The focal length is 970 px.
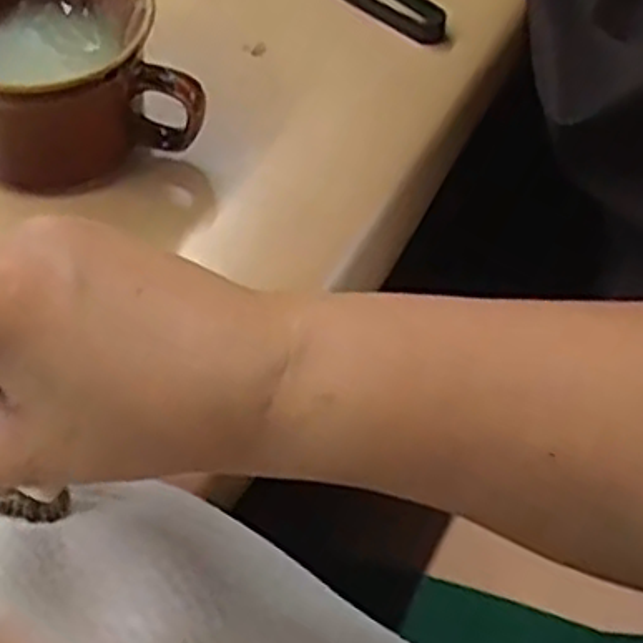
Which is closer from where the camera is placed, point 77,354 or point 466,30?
point 77,354

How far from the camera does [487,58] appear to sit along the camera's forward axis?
0.444 metres

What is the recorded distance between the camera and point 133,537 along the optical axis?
0.975ft

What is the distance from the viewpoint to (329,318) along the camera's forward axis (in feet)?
0.824

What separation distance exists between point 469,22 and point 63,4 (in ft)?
0.604

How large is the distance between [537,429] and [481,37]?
0.254 m

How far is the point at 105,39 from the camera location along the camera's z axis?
1.199 feet

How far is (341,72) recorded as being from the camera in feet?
1.413

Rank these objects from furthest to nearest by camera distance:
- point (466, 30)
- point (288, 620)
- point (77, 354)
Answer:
point (466, 30)
point (288, 620)
point (77, 354)

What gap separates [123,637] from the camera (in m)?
0.270

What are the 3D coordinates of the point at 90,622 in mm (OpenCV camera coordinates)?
(-66, 86, 272)

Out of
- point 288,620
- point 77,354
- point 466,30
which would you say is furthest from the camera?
point 466,30

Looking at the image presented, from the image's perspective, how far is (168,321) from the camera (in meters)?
0.230

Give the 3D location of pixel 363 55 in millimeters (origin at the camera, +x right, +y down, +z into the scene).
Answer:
(18, -118, 434)

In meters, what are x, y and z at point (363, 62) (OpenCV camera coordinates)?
(0.018, -0.115, 0.433)

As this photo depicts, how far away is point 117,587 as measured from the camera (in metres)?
0.283

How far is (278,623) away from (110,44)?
221 mm

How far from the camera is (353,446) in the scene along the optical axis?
0.800ft

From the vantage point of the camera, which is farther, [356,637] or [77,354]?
[356,637]

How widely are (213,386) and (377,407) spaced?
0.136ft

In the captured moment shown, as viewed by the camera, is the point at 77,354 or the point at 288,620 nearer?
the point at 77,354

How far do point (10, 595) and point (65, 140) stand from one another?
167 millimetres

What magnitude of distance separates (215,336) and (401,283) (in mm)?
287
